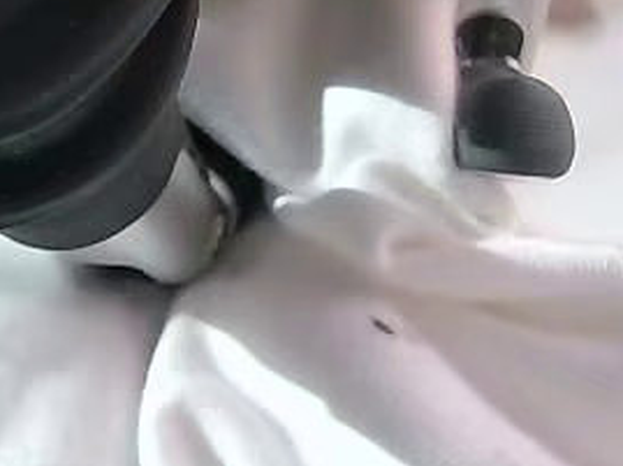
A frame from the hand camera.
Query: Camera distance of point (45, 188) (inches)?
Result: 2.9 in.
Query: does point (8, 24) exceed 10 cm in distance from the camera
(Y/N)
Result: N.
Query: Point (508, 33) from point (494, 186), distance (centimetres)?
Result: About 2.5 cm.
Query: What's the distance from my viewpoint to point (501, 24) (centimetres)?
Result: 12.0 cm or so.
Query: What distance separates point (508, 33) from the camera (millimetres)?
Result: Around 120 mm.
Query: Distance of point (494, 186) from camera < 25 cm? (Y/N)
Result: Y.
